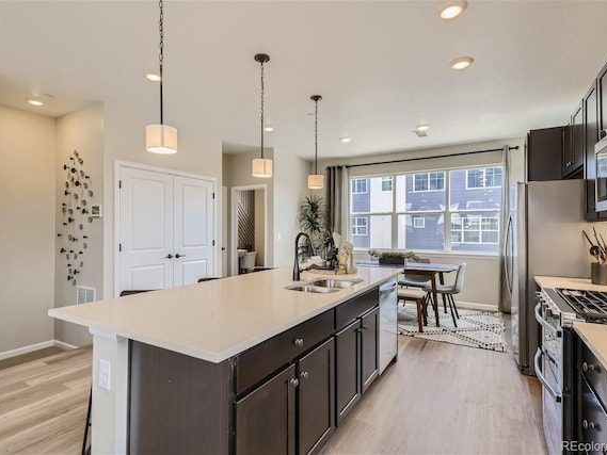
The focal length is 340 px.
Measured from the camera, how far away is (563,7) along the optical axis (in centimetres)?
219

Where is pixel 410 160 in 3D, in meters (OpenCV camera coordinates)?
(1.91, -1.22, 6.17)

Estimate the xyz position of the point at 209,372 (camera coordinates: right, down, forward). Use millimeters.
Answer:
(-358, 549, 1256)

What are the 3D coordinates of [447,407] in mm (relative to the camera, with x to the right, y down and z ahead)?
(1047, 1318, 2508)

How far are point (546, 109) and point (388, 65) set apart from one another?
2389mm

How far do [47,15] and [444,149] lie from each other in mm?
5599

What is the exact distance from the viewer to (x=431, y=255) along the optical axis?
19.8ft

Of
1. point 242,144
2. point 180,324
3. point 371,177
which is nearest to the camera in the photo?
point 180,324

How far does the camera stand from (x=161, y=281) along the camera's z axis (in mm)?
4291

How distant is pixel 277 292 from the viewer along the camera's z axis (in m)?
2.18

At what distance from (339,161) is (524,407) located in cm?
512

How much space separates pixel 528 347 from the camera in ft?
10.1

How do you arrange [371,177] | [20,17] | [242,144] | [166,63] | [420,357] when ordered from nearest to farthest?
[20,17] < [166,63] < [420,357] < [242,144] < [371,177]

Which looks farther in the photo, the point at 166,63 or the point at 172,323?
the point at 166,63

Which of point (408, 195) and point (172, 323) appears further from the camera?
point (408, 195)

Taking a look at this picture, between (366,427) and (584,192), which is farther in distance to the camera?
(584,192)

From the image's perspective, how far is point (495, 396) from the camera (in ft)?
8.81

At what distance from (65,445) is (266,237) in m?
4.20

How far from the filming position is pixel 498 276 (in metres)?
5.48

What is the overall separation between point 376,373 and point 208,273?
311 cm

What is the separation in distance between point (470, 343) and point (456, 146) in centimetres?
339

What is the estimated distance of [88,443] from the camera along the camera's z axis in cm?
197

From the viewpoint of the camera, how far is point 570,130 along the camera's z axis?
10.5 ft
